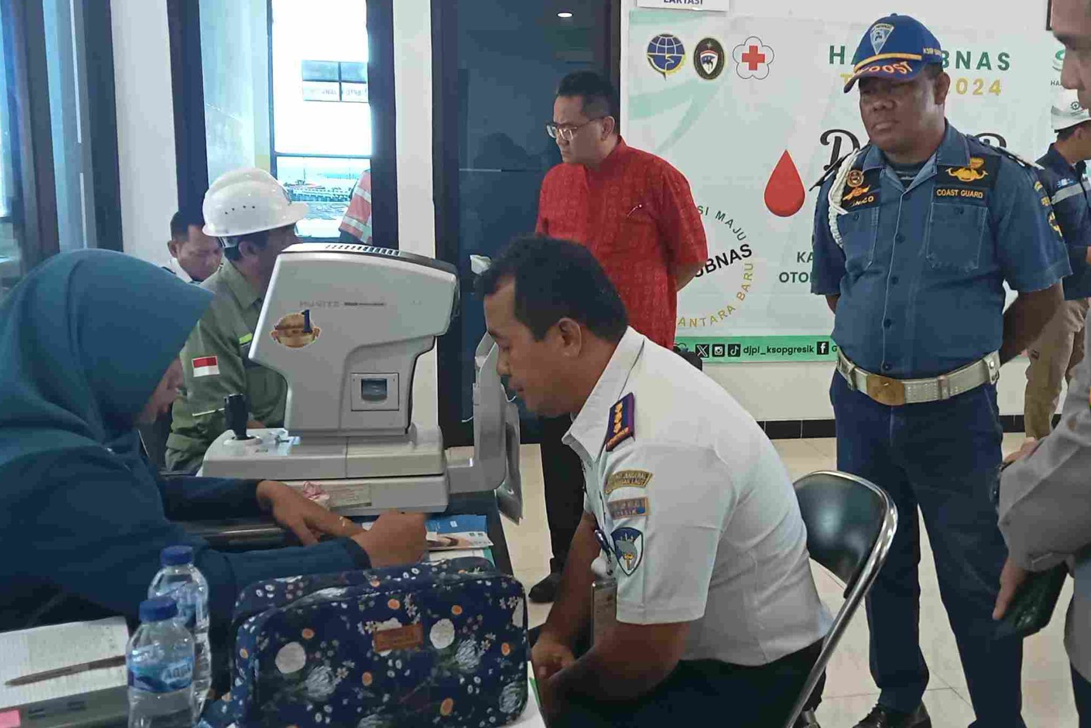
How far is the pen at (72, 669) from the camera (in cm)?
104.8
